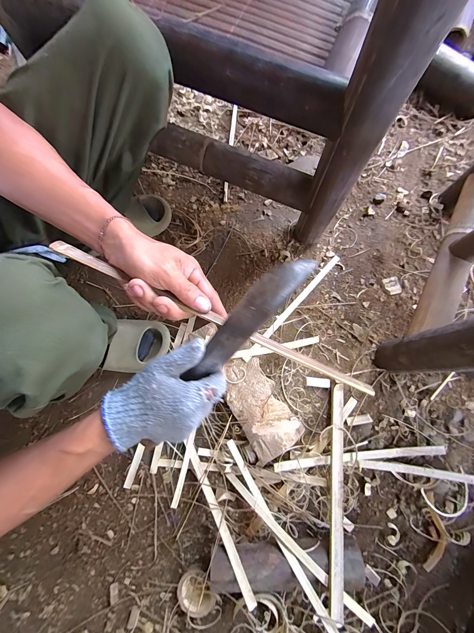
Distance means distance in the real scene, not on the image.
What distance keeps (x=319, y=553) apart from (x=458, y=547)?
0.914 ft

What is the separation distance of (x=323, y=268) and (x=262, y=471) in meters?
0.473

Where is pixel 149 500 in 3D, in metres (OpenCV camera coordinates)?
(-0.178, 0.376, 0.536)

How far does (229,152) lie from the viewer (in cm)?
51.5

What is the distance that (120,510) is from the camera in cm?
53.0

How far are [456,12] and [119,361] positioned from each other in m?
0.634

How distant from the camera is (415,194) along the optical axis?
27.05 inches

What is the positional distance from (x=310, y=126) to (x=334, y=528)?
660 millimetres

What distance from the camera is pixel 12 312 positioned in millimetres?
184

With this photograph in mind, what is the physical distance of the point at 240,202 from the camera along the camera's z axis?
26.18 inches

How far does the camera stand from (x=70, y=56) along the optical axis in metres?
0.294

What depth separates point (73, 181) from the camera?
282 mm

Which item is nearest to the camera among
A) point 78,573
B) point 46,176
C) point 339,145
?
point 46,176

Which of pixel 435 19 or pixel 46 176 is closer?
pixel 435 19

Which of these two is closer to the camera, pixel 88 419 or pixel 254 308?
pixel 254 308

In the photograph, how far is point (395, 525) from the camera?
0.517m

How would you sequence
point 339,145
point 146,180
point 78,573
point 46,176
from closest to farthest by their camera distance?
point 46,176, point 339,145, point 78,573, point 146,180

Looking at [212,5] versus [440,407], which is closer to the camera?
[212,5]

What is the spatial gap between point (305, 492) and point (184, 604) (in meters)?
0.302

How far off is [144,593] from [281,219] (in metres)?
0.841

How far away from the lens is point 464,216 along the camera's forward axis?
21.20 inches

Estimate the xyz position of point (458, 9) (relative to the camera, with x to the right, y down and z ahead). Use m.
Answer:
(0.182, -0.252, 0.215)

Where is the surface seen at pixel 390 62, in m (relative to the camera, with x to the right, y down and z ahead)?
(0.150, -0.247, 0.255)
